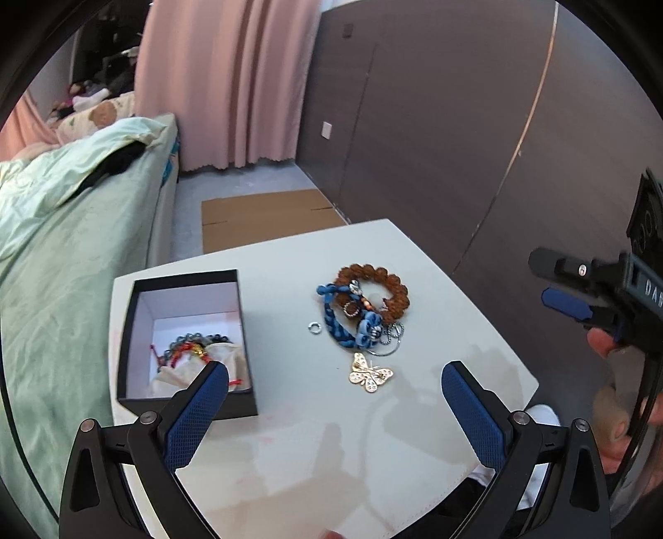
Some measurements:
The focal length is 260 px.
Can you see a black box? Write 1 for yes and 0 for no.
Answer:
1
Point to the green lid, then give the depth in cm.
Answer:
Not in the image
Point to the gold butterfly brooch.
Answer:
(369,374)
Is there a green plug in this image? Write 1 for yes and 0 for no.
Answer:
0
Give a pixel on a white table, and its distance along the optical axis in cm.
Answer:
(298,448), 17 centimetres
